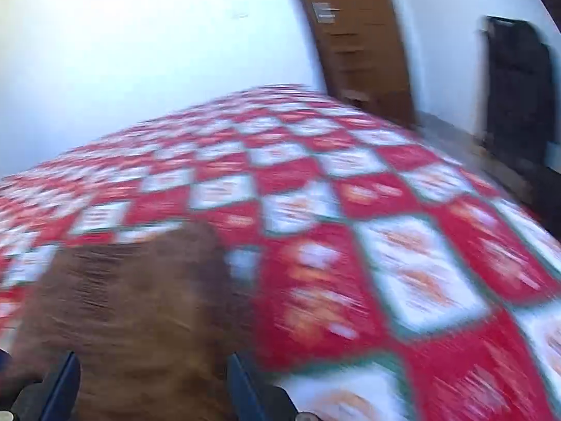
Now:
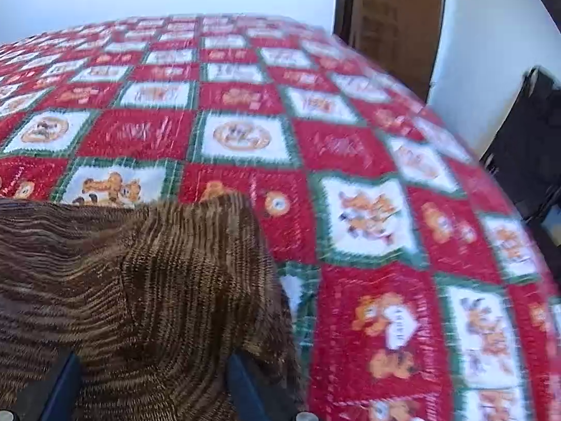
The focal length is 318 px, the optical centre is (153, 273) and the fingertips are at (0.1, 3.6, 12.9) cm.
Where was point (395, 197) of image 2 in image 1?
[323, 191]
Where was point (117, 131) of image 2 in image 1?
[145, 208]
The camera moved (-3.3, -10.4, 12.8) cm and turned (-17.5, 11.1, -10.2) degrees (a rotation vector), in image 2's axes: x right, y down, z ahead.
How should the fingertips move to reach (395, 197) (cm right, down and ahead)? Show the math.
In image 1: (323, 191)
Lens distortion: too large to triangulate
Estimated depth ≈ 19.4 cm
Right of the camera ≈ 19.4 cm
Down from the camera ≈ -6.0 cm
From the fingertips = (right, down, depth) - fingertips = (19.4, -6.0, 19.4) - (0.1, 3.6, 12.9) = (19.3, -9.6, 6.5) cm
Between the fingers? no
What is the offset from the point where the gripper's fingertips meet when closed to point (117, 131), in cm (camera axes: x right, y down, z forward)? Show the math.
In image 1: (145, 208)
Lens distortion: too large to triangulate
Estimated depth ≈ 27.8 cm
Right of the camera ≈ -3.4 cm
Down from the camera ≈ -13.4 cm
From the fingertips = (right, down, depth) - fingertips = (-3.4, -13.4, 27.8) - (0.1, 3.6, 12.9) = (-3.5, -17.0, 14.9) cm
Between the fingers? no
